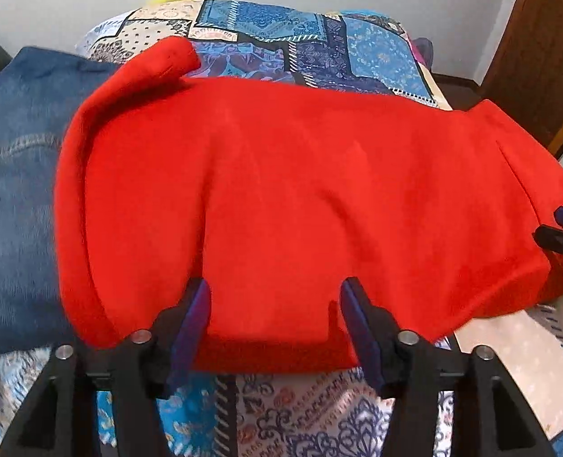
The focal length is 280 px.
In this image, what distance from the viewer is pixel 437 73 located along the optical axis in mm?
1501

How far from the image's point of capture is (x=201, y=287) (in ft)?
0.360

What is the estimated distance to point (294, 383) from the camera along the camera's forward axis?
171 mm

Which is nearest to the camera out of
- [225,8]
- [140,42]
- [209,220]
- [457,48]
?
[209,220]

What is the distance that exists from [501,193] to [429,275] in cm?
10.7

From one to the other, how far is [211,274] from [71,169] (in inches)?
3.78

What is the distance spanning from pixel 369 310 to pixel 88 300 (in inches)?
4.69

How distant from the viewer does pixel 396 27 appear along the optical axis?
513 mm

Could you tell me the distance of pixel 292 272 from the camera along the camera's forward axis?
0.134 metres

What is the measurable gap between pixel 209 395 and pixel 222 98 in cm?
20.3

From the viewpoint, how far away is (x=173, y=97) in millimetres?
152

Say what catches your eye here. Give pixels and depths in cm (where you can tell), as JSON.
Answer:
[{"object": "patchwork bedspread", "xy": [320, 428], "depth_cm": 15.0}, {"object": "blue denim garment", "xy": [0, 194]}, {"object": "red garment", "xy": [297, 203], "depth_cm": 14.6}]

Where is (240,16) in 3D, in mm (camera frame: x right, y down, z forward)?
(-81, -427, 433)

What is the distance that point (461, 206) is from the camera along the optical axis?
169mm

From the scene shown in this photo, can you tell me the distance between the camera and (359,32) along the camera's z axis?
45.9 cm

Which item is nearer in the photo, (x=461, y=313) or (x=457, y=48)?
(x=461, y=313)

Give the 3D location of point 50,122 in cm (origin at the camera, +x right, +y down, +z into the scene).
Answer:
(-16.7, -7.4, 13.6)

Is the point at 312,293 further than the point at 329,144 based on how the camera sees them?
No
